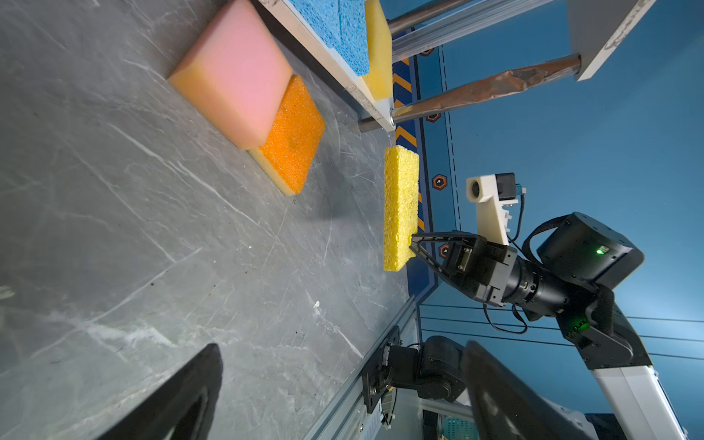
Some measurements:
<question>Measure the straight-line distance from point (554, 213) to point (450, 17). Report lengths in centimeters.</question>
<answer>57.7 centimeters</answer>
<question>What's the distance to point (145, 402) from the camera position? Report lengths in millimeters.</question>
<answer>68 millimeters</answer>
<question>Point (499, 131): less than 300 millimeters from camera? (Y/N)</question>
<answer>N</answer>
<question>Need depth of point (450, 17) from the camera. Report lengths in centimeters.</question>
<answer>70.2 centimeters</answer>
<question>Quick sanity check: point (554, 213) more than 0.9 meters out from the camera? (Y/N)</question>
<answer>N</answer>
